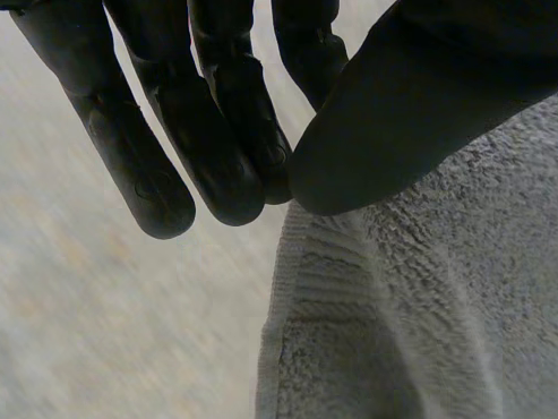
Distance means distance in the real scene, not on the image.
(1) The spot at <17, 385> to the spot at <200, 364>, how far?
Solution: Straight line: 0.250 meters.
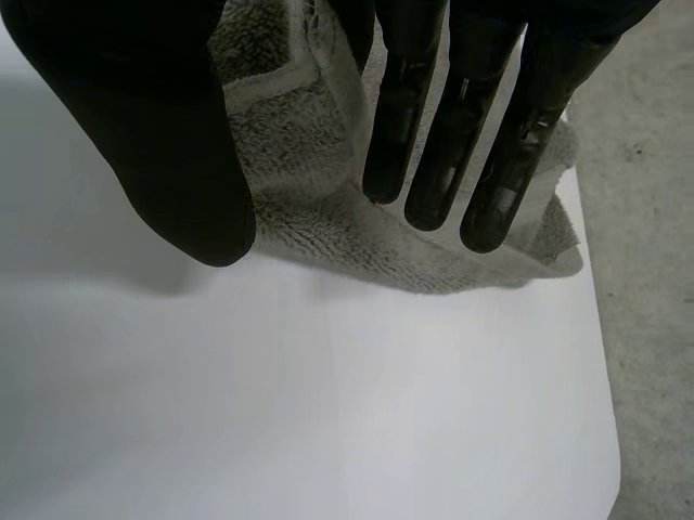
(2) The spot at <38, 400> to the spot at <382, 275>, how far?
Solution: Straight line: 0.146 meters.
